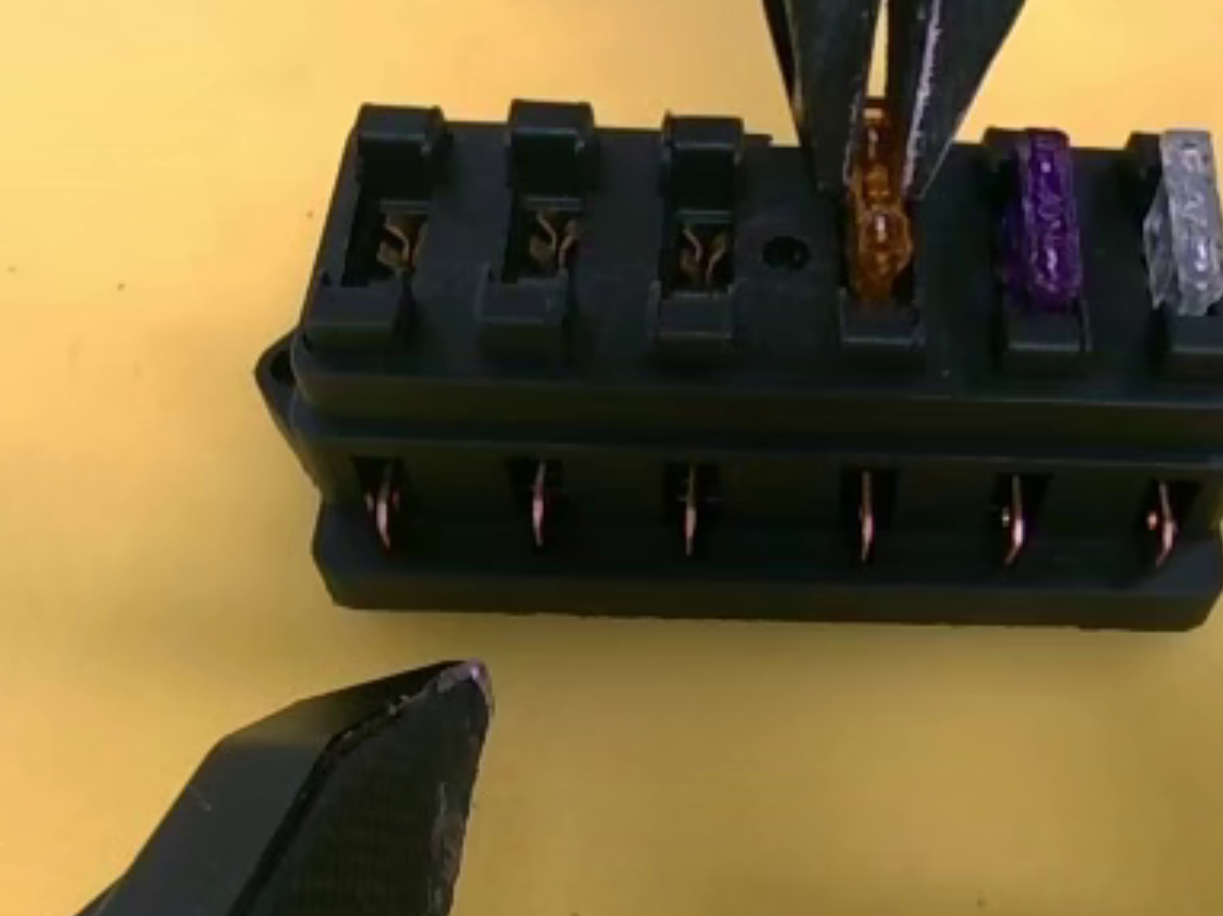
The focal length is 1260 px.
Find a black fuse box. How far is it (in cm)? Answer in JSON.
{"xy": [582, 375], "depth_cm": 11.2}
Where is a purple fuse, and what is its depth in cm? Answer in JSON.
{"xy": [1042, 231], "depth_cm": 11.4}
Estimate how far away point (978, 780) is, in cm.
12.2
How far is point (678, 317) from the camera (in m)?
0.111
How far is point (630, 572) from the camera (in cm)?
12.5
